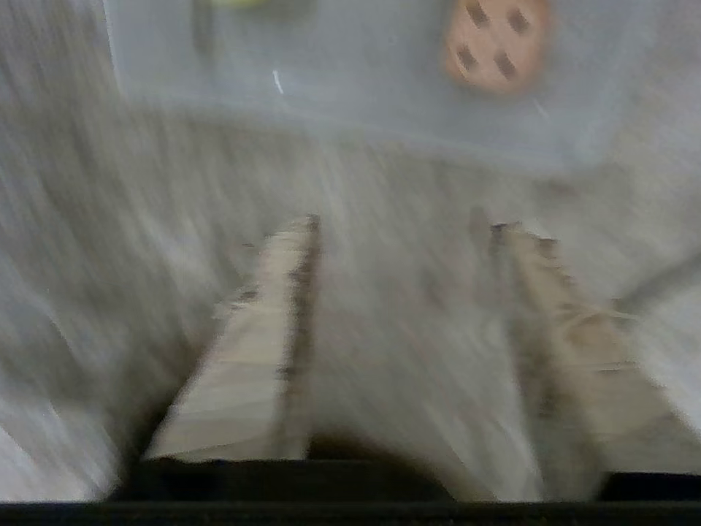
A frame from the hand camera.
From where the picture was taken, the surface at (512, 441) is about 18 in away.
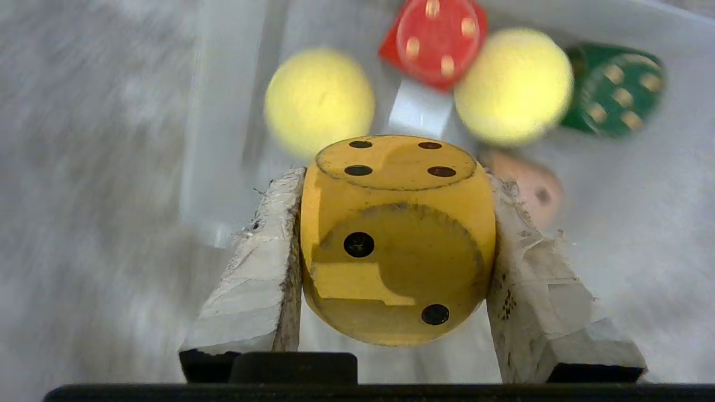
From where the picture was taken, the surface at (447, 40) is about 8 in away.
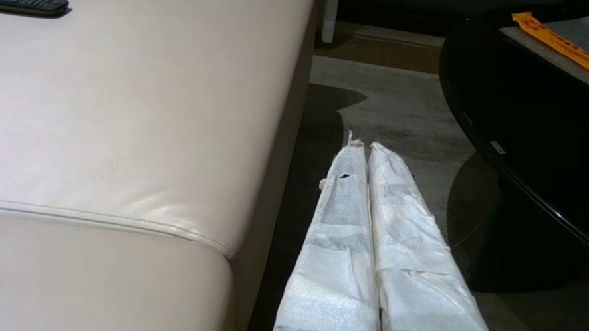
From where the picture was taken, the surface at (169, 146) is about 19 in away.
